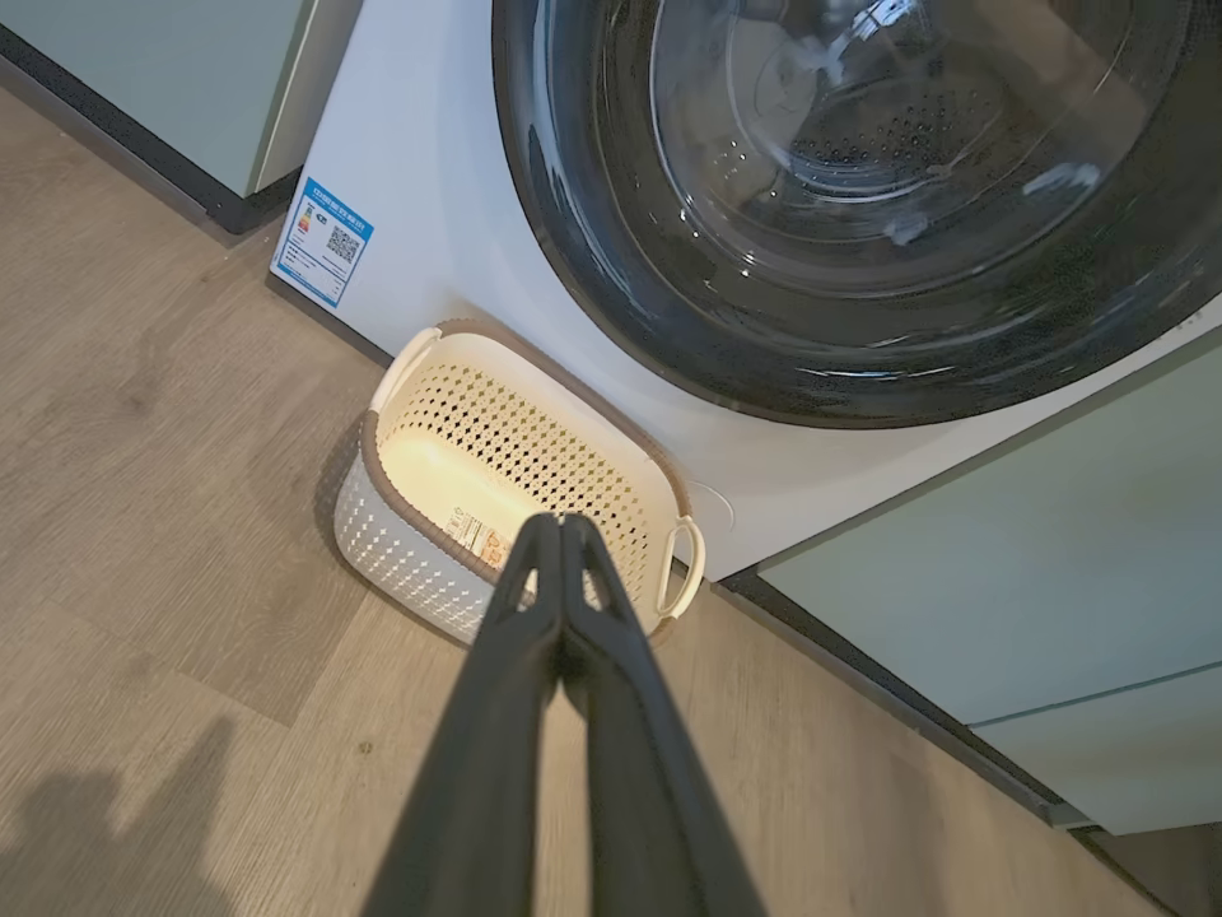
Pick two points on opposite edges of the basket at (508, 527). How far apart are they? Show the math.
Physical size ≈ 25.0 cm
Edges: (438, 627), (601, 399)
Size in pixels = √((601 − 438)² + (627 − 399)²) = 280 px
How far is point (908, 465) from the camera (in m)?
0.55
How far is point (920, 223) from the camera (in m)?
0.43
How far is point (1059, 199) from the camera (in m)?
0.39
